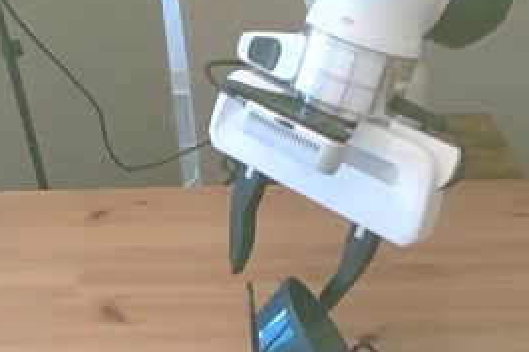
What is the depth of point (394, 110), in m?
0.565
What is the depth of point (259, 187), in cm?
64.0
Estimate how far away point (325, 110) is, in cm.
56.8
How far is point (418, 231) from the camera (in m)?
0.565
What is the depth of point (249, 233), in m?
0.663
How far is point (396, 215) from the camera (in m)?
0.566
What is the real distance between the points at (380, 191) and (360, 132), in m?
0.046
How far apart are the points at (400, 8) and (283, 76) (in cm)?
9.8
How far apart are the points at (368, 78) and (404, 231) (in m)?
0.112
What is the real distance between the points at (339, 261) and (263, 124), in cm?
12.3
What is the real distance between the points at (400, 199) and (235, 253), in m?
0.165
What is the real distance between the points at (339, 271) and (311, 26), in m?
0.186
